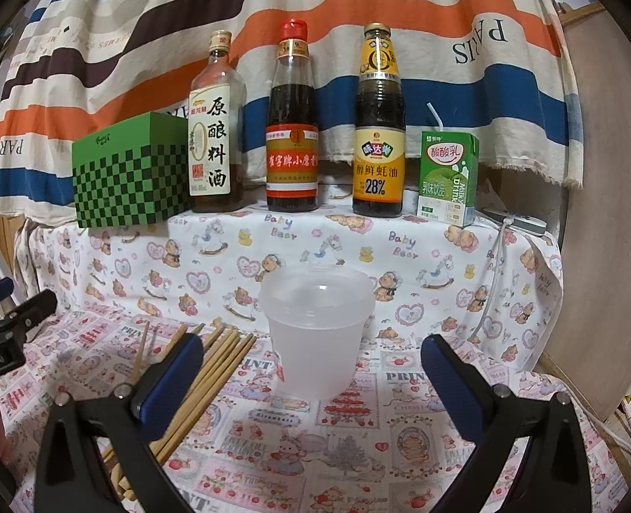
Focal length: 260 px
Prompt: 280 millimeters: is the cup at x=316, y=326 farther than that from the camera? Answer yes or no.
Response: no

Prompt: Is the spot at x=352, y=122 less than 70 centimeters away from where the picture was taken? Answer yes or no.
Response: yes

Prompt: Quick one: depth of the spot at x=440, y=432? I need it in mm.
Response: That's 160 millimeters.

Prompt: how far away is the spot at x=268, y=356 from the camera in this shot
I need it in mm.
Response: Roughly 266 millimeters from the viewpoint.

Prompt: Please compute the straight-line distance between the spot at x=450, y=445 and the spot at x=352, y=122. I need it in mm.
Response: roughly 346 millimeters

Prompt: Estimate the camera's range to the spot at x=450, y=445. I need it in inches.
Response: I'd say 5.7 inches.

